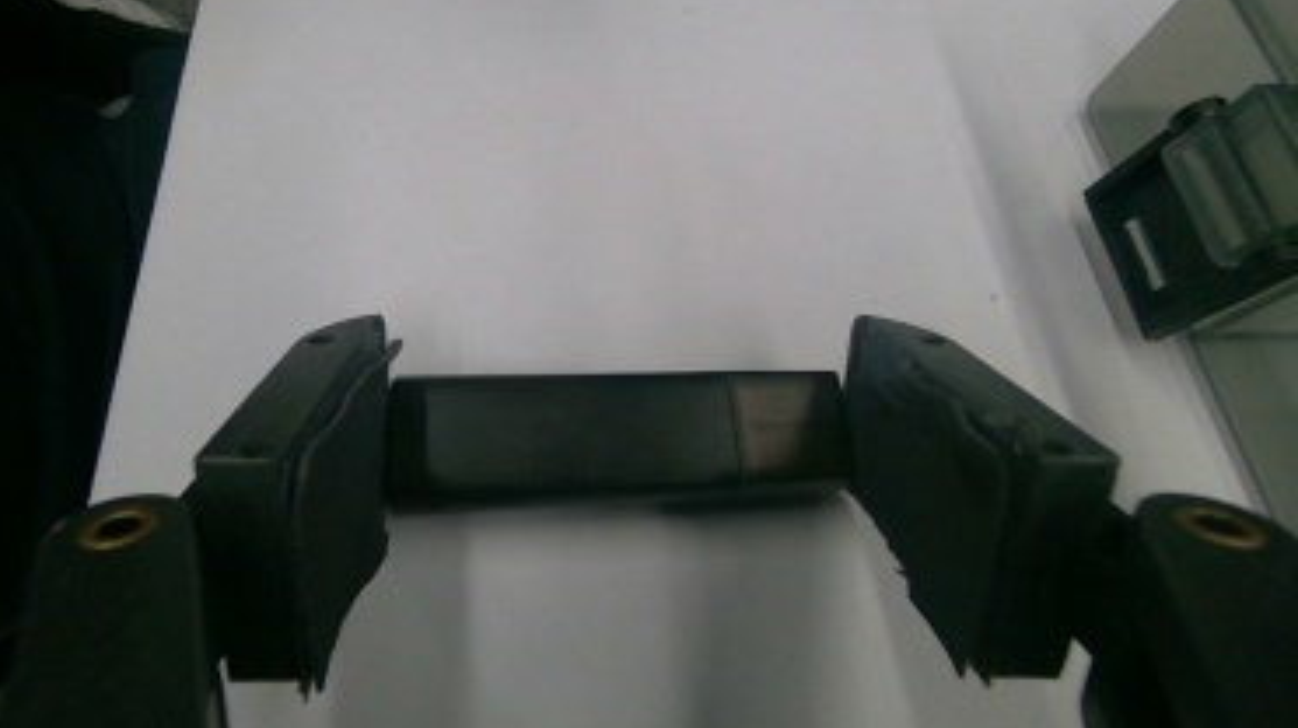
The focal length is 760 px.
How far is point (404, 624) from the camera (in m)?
0.10
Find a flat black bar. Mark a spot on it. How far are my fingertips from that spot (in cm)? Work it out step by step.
Where the fingertips would meet: at (615, 362), depth ~ 11.2 cm
Flat black bar: at (610, 432), depth ~ 8.9 cm
Forward = object depth - fingertip depth = 8.9 - 11.2 = -2.3 cm
Right of the fingertips ~ -0.2 cm
Down from the fingertips ~ 0.7 cm
Total distance = sqrt(forward**2 + right**2 + down**2) = sqrt((-2.3)**2 + (-0.2)**2 + 0.7**2) = 2.4 cm
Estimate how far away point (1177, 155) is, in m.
0.11
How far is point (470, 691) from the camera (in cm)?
9.5
